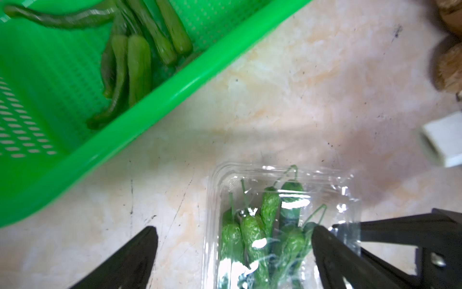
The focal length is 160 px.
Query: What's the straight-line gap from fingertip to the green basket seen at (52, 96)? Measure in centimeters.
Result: 25.1 cm
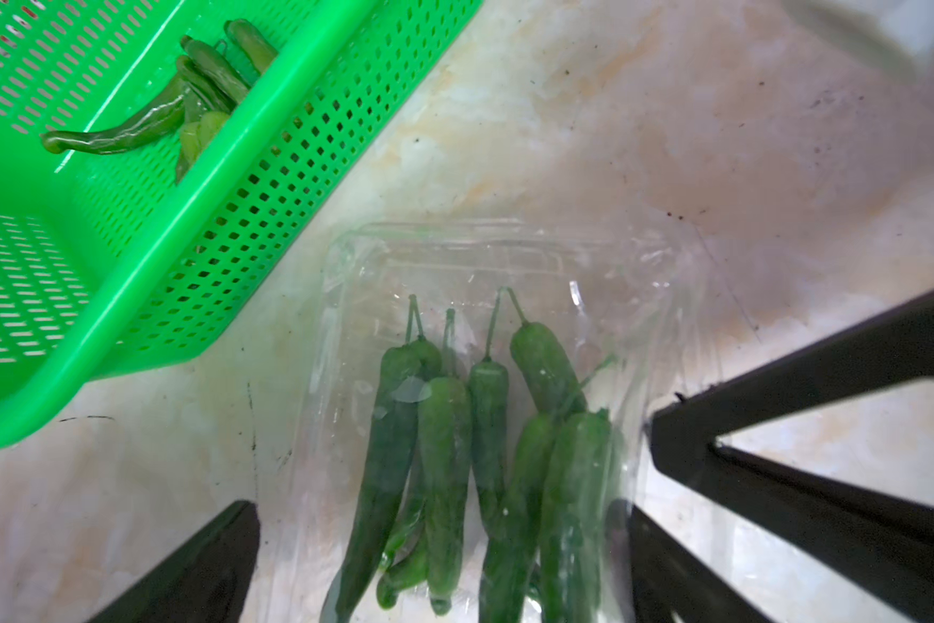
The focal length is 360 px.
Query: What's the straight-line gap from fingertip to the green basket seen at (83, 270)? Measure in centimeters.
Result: 28.7 cm
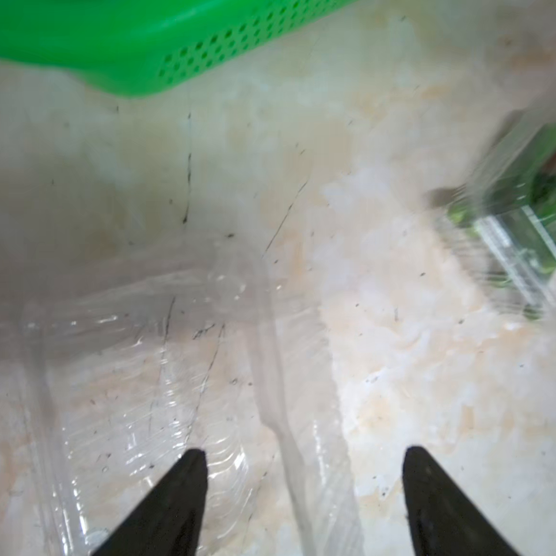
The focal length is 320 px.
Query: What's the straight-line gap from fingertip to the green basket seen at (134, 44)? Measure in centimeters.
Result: 12.2 cm
